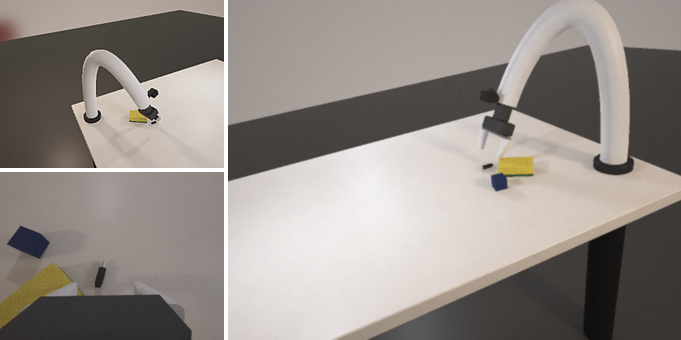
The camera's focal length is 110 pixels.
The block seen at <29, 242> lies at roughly 150 mm from the camera.
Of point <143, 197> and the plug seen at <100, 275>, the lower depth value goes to the plug seen at <100, 275>.
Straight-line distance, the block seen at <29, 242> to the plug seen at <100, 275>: 104 mm.
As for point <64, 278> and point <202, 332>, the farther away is point <202, 332>.
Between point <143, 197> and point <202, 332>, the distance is 244 mm.
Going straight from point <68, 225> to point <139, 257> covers 131 mm.
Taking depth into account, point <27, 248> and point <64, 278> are 63 mm apart.
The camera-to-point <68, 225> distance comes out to 195 mm.
